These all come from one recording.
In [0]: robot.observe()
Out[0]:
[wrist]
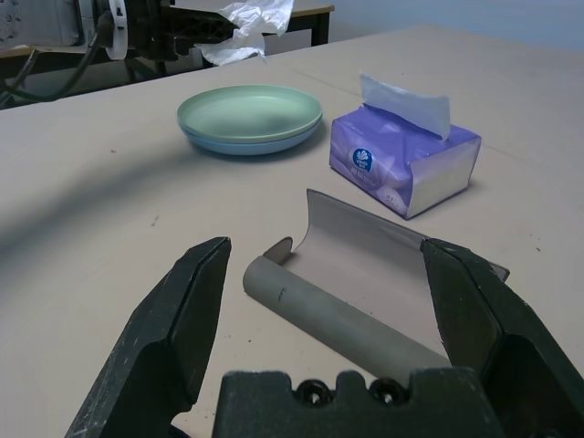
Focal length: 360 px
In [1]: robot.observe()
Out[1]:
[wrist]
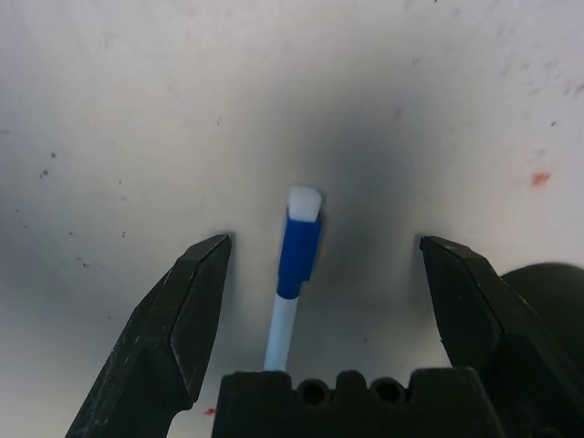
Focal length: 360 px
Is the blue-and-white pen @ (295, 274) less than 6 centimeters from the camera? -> no
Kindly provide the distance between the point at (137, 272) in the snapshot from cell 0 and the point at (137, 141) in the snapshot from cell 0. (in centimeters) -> That's roughly 23.9 centimeters.
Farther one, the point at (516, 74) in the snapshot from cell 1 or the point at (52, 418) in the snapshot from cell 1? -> The point at (52, 418) in the snapshot from cell 1 is farther.
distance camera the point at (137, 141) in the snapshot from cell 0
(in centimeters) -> 45.7 centimeters from the camera.
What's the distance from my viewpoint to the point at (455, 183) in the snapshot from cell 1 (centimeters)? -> The camera is 11.7 centimeters from the point at (455, 183) in the snapshot from cell 1.
